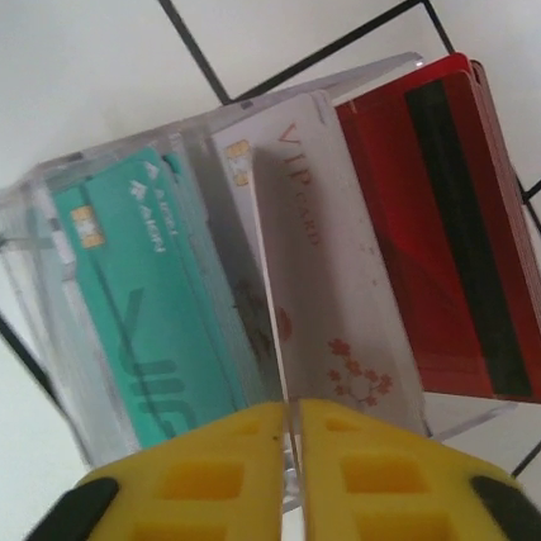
Prompt: If the robot moves its gripper to the left, does the gripper head away from the red credit card?
Response: Yes.

Prompt: Is the tile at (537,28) to the left of the fingers?
Response: No.

Prompt: The red credit card is fixed. To meet it, should the tile go farther from the camera or closer to the camera? Reply with one of those two words.
Response: Closer.

